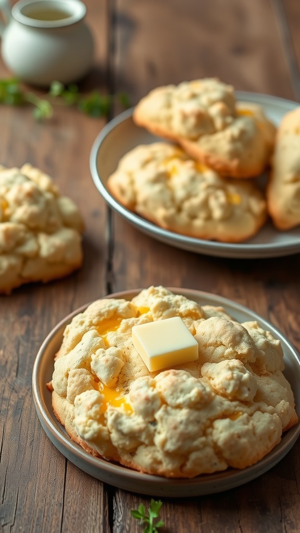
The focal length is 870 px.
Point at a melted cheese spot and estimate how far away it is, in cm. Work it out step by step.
Location: (113, 398)
Endpoints: (99, 389), (132, 410)
Size in pixels = √((132 - 99)² + (410 - 389)²) = 39 px
Actual size ≈ 1.9 cm
Distance = focal length × actual size / size in pixels = 870 × 1.9 / 39 = 42.4 cm
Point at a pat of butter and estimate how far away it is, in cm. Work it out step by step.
Location: (164, 343)
Endpoints: (132, 339), (198, 347)
Size in pixels = √((198 - 132)² + (347 - 339)²) = 66 px
Actual size ≈ 3.2 cm
Distance = focal length × actual size / size in pixels = 870 × 3.2 / 66 = 42.2 cm
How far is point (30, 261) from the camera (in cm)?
54.0
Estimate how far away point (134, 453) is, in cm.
40.2
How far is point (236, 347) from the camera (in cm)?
42.5
